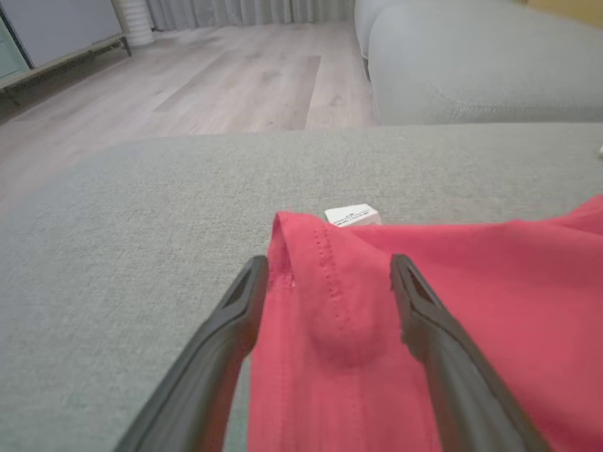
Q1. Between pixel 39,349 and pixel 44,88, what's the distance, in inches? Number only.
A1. 95.9

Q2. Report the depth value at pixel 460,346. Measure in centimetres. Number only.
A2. 6.6

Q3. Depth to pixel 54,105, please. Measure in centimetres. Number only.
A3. 165.5

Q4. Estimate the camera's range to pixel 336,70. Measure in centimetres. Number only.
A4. 173.4

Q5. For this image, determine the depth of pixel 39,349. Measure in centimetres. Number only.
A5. 14.6

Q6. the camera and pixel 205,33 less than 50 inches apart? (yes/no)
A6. No

